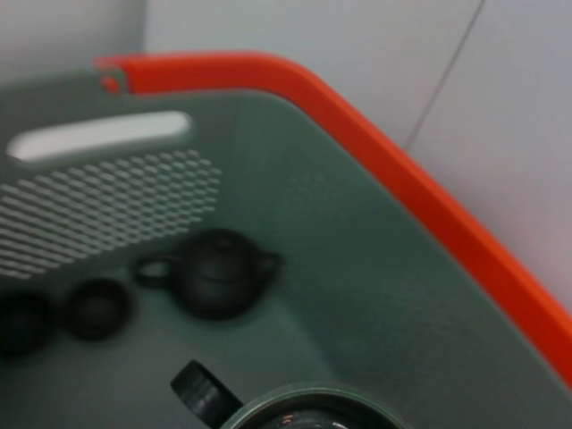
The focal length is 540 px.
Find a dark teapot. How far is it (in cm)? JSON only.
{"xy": [219, 273], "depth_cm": 40.7}
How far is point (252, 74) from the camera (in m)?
0.363
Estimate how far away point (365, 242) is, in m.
0.357
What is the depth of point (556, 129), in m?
0.296
